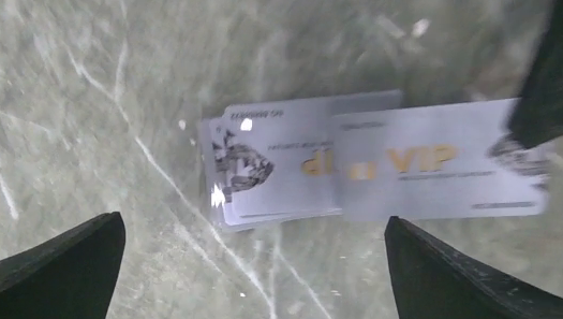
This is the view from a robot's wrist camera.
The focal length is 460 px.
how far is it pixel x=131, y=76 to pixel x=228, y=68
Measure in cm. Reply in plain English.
I get 4.9 cm.
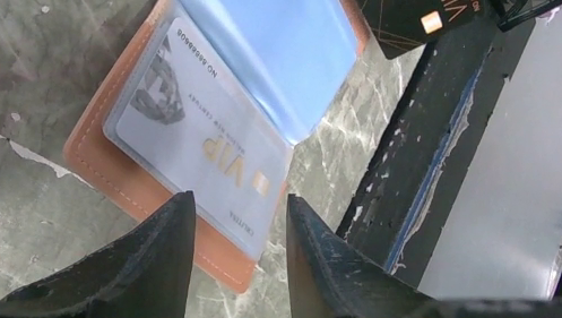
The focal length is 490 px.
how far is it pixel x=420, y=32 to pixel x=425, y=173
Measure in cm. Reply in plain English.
I get 14.5 cm.
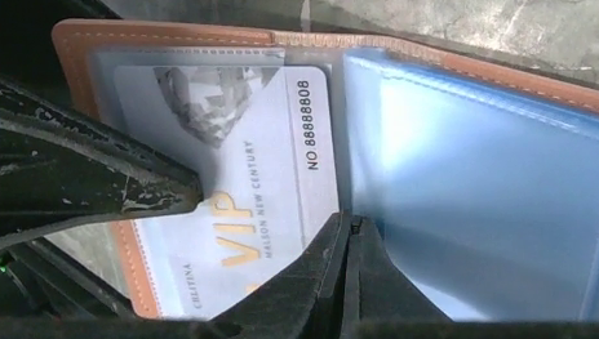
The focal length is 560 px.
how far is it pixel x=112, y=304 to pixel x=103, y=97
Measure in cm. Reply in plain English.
I get 21.6 cm.
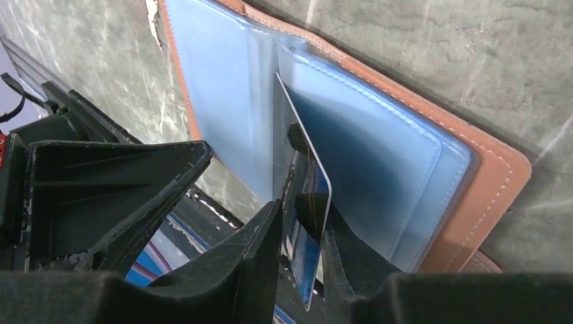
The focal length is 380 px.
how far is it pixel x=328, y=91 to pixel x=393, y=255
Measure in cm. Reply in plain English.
I get 6.2 cm.
